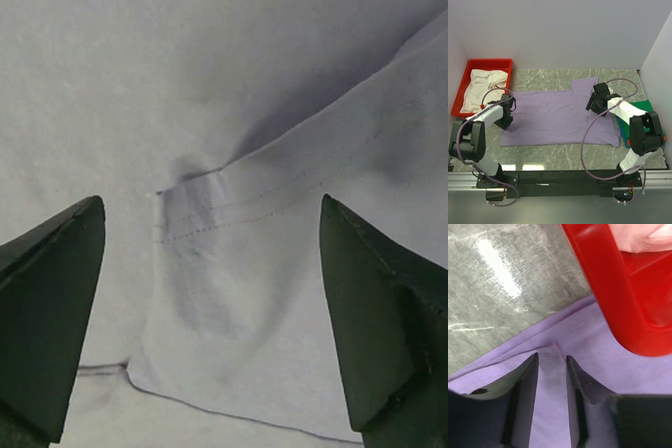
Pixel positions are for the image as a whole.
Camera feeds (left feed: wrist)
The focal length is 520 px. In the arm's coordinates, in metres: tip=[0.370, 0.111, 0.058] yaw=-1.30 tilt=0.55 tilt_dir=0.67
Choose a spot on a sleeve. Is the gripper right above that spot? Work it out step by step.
Sleeve: pixel (387, 137)
Going straight down, the gripper lands at: (243, 154)
Gap right in the picture ≈ 0.050 m
Gap up in the picture ≈ 0.012 m
Picture right, in the arm's axes = (cos(yaw), sin(yaw)) = (cos(-1.30), sin(-1.30)) = (0.267, -0.964)
Picture up, in the arm's axes = (-sin(yaw), cos(yaw)) = (0.964, 0.267)
Move = gap right · picture right + gap up · picture up = 0.050 · (0.267, -0.964) + 0.012 · (0.964, 0.267) = (0.025, -0.045) m
Target = tip + move = (0.370, 0.111) + (0.025, -0.045) = (0.395, 0.066) m
Distance to move = √(0.025² + (-0.045)²) = 0.051 m
Lined up (within 0.02 m)? 0.051 ≥ 0.02, so no
